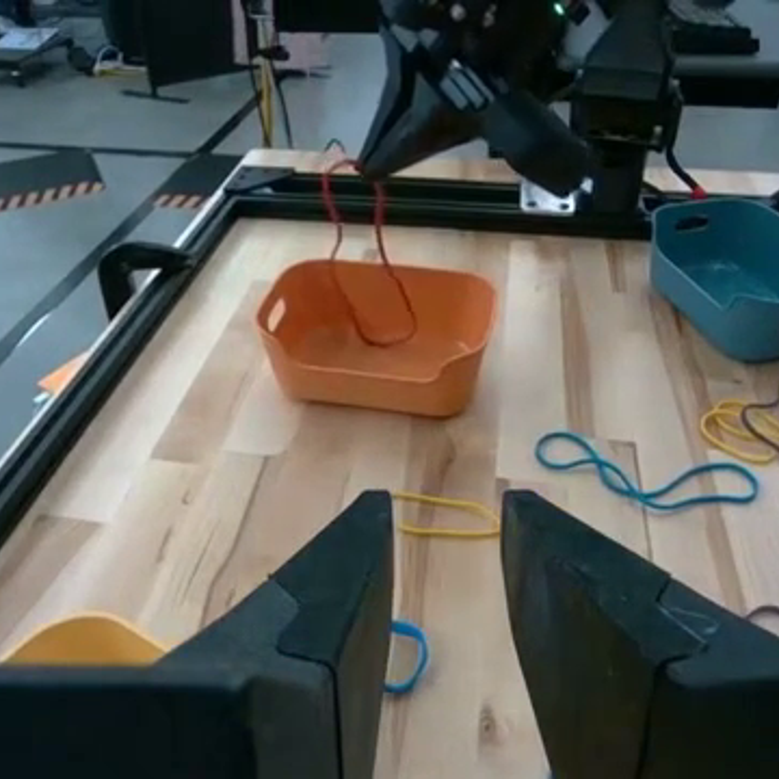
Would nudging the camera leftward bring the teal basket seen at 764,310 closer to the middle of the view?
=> no
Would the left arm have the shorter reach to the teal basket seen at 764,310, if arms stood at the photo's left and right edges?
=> no
